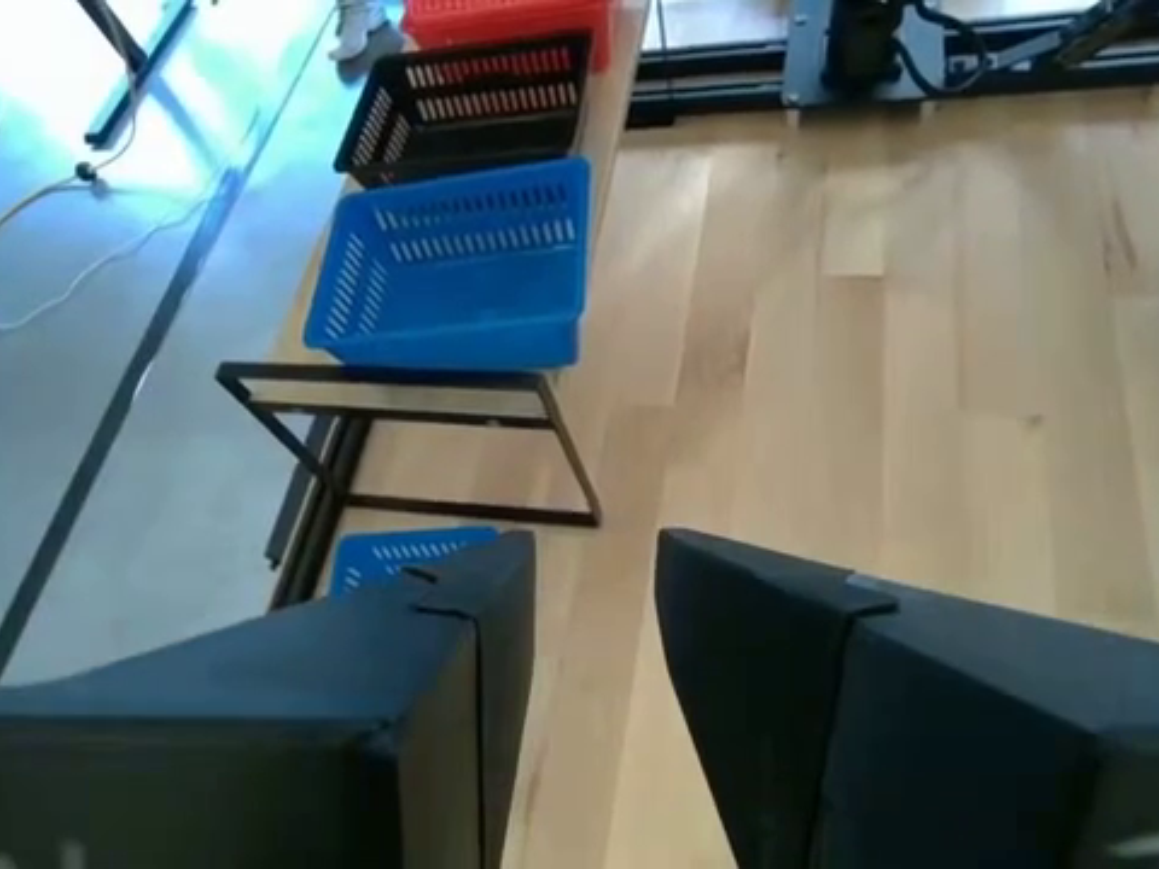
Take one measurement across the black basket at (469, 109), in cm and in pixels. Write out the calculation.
True span ≈ 16.1 cm
Opposite edges: (350, 126), (582, 91)
Span in the image = √((582 − 350)² + (126 − 91)²) = 235 px
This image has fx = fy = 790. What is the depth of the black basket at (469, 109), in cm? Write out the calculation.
Distance from the camera = focal length × true span / span in the image = 790 × 16.1 / 235 = 54.1 cm
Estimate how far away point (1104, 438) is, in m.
0.492
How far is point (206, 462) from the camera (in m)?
1.734
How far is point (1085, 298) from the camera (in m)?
0.547
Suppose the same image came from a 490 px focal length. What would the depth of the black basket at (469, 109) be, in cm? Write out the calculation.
Distance from the camera = focal length × true span / span in the image = 490 × 16.1 / 235 = 33.6 cm
